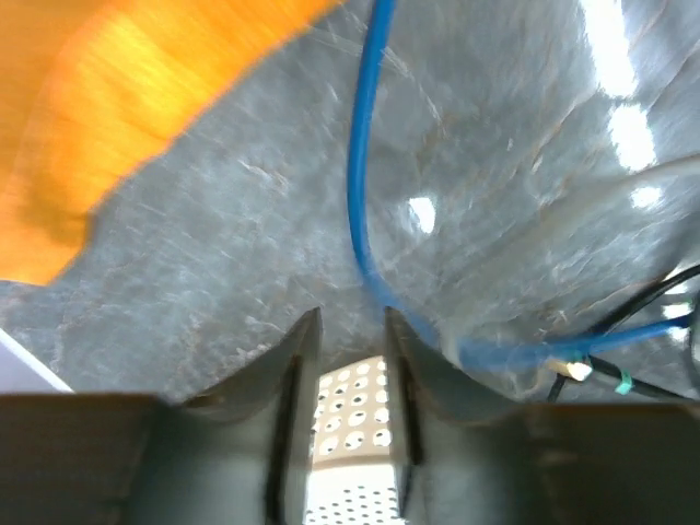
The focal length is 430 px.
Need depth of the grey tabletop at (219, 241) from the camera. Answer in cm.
approximately 20.7 centimeters
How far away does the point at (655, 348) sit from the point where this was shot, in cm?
approximately 21.5 centimeters
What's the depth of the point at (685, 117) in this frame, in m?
approximately 0.158 meters
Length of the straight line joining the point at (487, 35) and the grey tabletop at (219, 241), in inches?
approximately 5.7 inches
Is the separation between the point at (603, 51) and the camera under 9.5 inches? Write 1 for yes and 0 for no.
1
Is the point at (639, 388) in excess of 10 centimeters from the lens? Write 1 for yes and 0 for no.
1
